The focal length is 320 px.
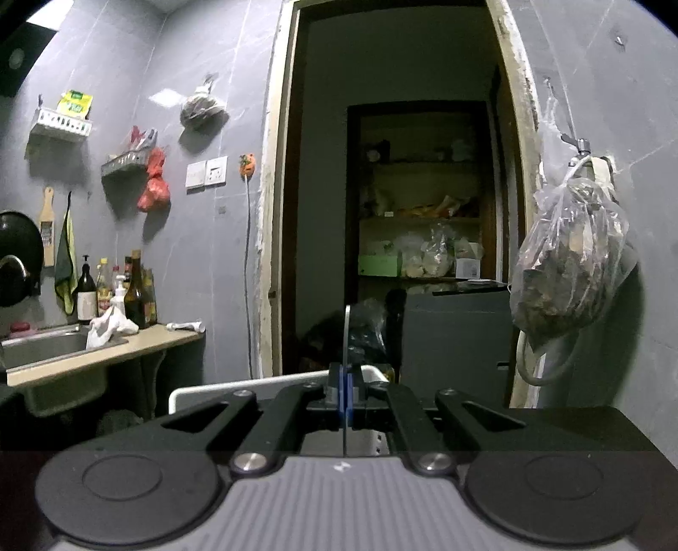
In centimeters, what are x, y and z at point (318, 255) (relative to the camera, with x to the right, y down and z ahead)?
(-16.5, -26.3, 202.7)

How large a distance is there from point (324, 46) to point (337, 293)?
67.27 inches

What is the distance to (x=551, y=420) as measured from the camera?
38.8cm

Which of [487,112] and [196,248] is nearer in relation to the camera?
[196,248]

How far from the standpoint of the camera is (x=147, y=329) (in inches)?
35.79

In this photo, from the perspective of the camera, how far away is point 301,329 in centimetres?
195.9

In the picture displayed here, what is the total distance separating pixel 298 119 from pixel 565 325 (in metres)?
0.94

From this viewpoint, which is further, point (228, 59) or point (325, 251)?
point (325, 251)

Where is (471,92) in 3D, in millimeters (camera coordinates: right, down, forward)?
(848, -1358, 1648)

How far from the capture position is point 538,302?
402 mm

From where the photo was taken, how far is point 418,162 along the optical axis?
1.90m

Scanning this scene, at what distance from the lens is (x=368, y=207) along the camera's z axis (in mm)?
2003

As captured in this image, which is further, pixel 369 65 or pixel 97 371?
pixel 369 65

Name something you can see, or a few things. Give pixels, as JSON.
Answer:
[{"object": "thin metal blade", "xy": [345, 339]}]

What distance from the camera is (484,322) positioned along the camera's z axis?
1.04 meters

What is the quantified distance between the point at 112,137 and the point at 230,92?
1.990 feet

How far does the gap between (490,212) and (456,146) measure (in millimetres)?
490

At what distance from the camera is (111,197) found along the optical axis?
1001mm
